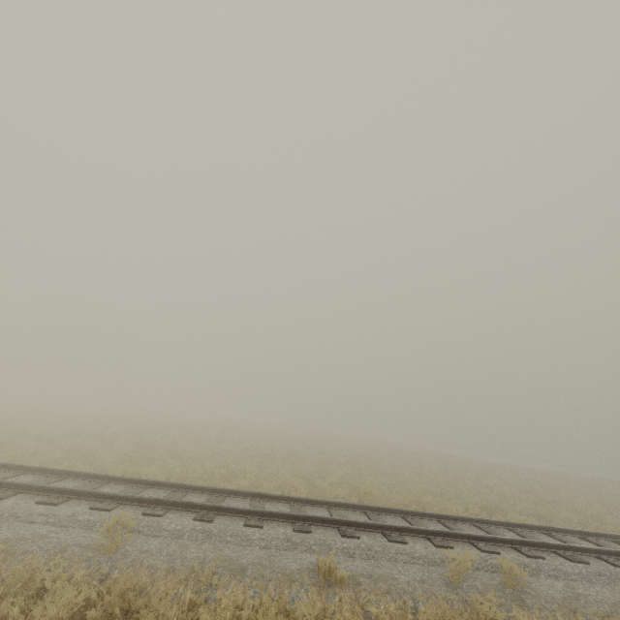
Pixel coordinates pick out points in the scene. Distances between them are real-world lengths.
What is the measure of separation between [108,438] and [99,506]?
39.6 feet

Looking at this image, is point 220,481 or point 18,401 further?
point 18,401

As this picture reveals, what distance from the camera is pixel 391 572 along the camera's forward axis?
5.86 metres

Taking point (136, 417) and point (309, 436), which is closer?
point (136, 417)

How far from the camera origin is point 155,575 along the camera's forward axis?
16.3 ft

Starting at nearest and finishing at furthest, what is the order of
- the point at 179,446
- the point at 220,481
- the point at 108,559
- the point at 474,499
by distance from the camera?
the point at 108,559 < the point at 220,481 < the point at 474,499 < the point at 179,446

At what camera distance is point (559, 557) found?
7359 millimetres

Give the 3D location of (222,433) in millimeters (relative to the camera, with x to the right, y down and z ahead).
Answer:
(-8427, 11872, 29797)

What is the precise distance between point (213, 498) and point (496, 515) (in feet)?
33.9

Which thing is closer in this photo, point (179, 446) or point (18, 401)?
point (179, 446)

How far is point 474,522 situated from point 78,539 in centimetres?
975

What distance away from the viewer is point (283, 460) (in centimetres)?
1823

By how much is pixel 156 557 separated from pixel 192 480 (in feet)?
22.1

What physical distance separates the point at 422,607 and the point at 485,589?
4.88 ft

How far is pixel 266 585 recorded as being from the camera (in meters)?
5.09

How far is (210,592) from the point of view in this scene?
489 cm

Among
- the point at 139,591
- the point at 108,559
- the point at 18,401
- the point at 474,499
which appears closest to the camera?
the point at 139,591

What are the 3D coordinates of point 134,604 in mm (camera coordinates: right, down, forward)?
(-2422, 4063, 4270)

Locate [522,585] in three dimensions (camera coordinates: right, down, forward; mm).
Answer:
(4118, 5338, 6004)

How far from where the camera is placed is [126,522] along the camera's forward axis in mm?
5387

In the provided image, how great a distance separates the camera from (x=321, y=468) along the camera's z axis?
59.4 feet
